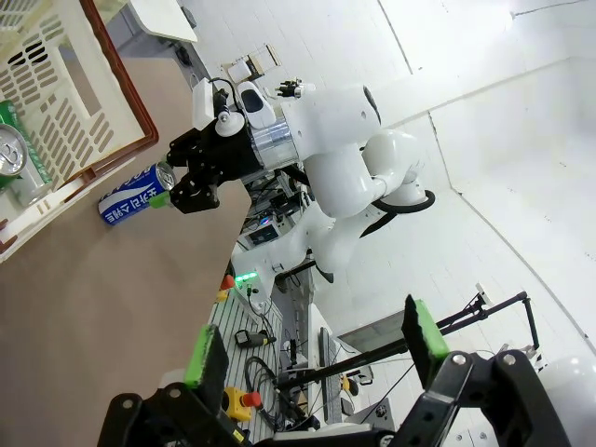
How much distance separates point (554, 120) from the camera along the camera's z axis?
3.80 meters

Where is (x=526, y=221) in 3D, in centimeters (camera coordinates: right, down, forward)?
(256.2, -8.5, 319.7)

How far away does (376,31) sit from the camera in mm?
3669

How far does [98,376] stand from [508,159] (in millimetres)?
5314

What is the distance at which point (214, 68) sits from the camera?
4.13 meters

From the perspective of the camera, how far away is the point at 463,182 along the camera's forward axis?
454.2cm

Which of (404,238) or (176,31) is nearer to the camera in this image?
(176,31)

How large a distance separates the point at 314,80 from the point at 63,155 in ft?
13.94

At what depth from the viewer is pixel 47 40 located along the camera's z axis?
0.912 feet

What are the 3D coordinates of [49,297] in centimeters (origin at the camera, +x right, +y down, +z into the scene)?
(-30.6, 8.5, 33.2)

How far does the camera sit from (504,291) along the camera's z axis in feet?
8.97

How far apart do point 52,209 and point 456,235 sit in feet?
13.65

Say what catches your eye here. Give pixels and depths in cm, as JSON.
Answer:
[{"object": "green can", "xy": [14, 155], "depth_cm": 21.4}, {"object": "blue can", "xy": [136, 194], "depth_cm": 46.3}, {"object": "basket", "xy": [112, 55], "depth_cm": 29.7}]

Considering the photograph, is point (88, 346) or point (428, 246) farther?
point (428, 246)

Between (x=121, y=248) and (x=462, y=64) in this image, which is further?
(x=462, y=64)

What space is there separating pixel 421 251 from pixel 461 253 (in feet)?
1.81

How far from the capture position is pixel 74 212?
424 millimetres

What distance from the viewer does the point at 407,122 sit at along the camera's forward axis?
167.50 inches
